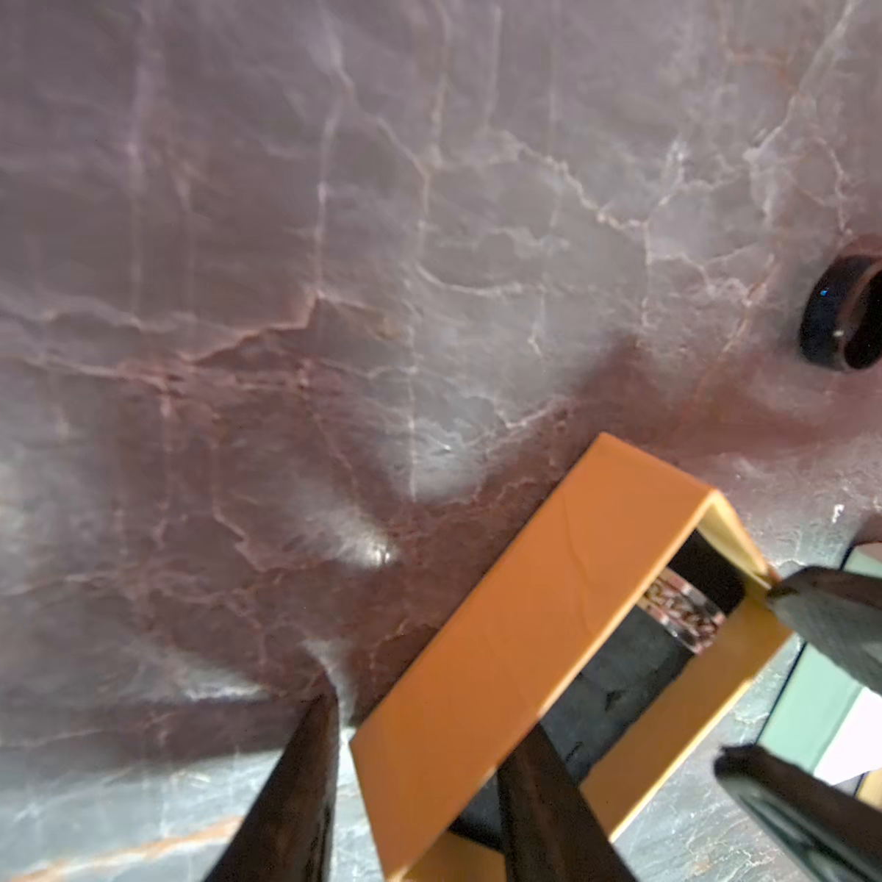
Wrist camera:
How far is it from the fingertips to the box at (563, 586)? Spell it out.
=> Four centimetres.
